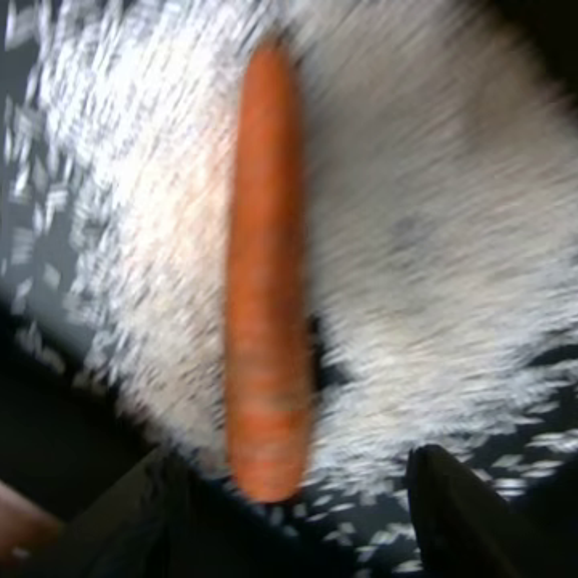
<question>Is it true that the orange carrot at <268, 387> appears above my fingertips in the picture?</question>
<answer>yes</answer>
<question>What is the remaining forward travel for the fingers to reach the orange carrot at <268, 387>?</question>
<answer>approximately 2.0 in</answer>
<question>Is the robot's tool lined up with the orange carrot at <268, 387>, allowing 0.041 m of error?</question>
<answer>yes</answer>
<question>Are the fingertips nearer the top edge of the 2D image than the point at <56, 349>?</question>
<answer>no</answer>
